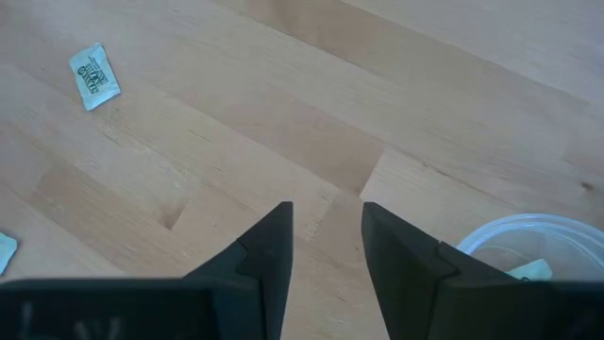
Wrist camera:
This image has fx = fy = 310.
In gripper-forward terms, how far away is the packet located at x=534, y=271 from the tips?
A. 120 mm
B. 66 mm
B
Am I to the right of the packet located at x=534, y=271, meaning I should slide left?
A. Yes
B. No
B
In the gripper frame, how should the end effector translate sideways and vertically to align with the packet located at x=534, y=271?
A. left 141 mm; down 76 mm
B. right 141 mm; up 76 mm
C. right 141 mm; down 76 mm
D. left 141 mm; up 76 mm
C
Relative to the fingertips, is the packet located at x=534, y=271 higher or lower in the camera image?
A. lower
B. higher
A
